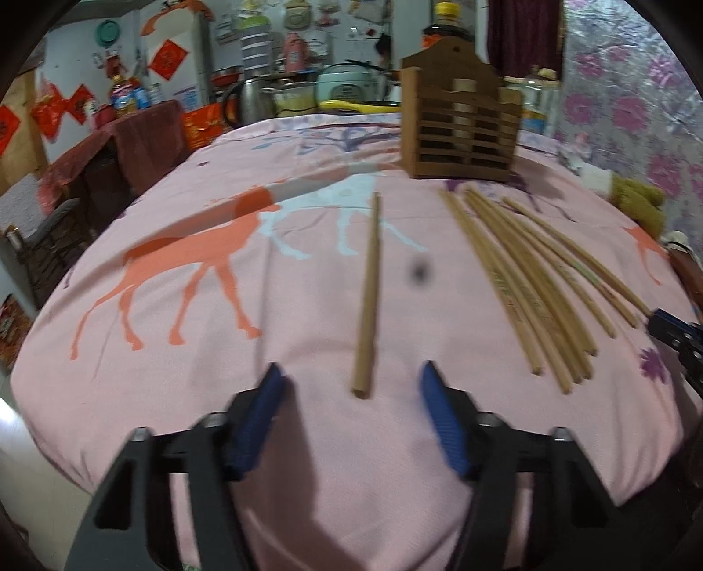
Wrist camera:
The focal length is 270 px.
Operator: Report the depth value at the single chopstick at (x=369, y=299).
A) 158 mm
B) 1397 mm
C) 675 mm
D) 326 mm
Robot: A) 158 mm
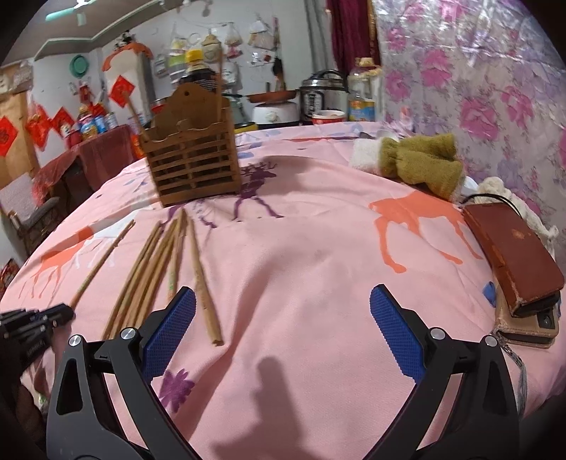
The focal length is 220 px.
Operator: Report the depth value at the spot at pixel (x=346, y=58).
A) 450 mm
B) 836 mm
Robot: B) 836 mm
